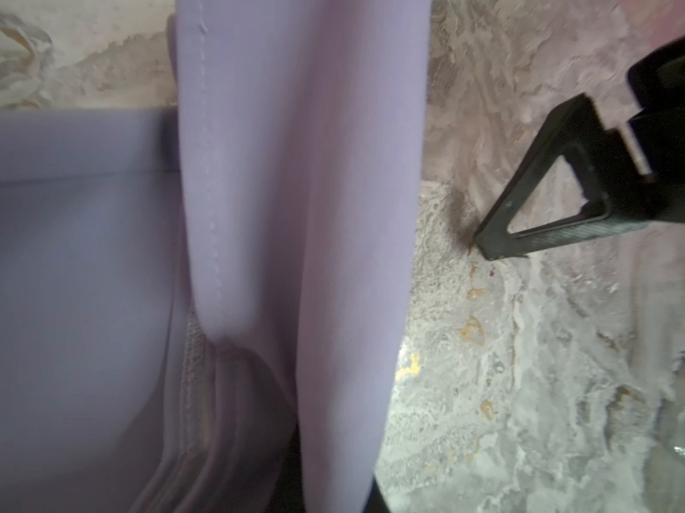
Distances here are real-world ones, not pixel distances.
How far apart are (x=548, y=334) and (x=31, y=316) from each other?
0.230m

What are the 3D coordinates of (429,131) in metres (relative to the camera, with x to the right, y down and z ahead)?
(0.050, -0.068, 0.170)

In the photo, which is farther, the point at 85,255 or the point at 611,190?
the point at 611,190

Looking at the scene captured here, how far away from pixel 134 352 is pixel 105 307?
1.6 centimetres

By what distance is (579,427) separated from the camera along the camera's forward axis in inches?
6.63

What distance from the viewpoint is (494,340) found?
0.156 m

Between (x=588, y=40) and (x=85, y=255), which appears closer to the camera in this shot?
(x=85, y=255)

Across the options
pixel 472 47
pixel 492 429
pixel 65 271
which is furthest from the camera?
pixel 472 47

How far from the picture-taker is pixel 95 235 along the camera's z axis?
0.284ft

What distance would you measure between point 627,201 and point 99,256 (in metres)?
0.224

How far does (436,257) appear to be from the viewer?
15.1 centimetres

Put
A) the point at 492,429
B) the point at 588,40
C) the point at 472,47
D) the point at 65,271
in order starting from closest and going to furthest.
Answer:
the point at 65,271 < the point at 492,429 < the point at 472,47 < the point at 588,40

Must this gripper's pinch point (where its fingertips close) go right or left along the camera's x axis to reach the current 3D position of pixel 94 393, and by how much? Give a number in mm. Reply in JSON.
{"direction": "left", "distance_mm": 67}

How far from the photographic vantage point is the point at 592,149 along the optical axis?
0.142 m

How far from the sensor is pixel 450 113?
0.594ft

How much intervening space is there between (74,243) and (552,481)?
0.744 feet

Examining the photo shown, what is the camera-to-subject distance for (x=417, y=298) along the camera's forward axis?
141 mm

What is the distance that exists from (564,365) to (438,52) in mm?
195

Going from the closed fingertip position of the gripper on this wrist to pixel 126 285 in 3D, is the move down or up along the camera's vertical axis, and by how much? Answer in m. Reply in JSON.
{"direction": "up", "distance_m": 0.040}

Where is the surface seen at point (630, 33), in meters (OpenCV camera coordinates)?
(0.331, -0.242, 0.349)

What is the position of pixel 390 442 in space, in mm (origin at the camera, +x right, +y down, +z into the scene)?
(19, 71, 120)

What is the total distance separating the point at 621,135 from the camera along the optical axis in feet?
0.481

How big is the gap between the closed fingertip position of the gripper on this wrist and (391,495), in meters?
0.049

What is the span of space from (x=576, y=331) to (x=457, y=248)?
3.85 inches

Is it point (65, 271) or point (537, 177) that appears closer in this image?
point (65, 271)

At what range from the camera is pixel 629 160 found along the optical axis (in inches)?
5.82

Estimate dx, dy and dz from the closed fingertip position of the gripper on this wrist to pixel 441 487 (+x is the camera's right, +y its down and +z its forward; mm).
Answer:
(46, 42, 29)
